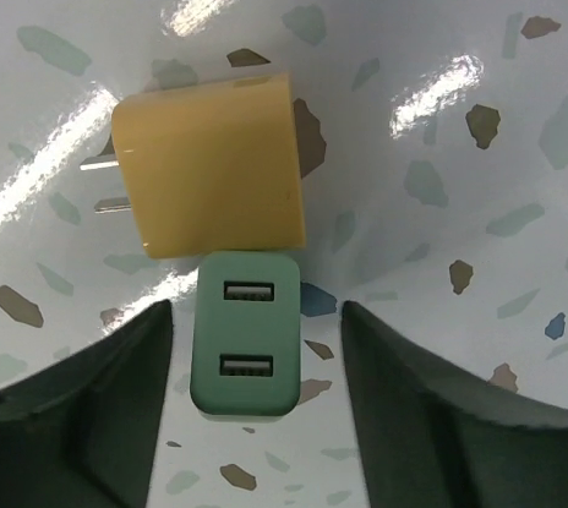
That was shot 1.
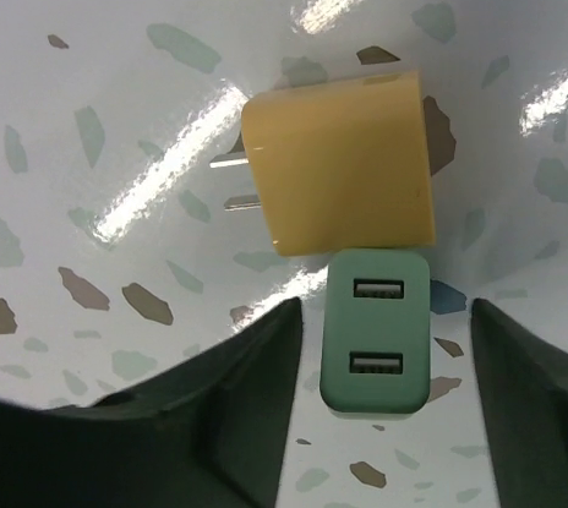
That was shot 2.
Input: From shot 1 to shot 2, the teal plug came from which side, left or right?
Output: left
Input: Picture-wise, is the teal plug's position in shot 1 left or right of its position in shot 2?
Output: left
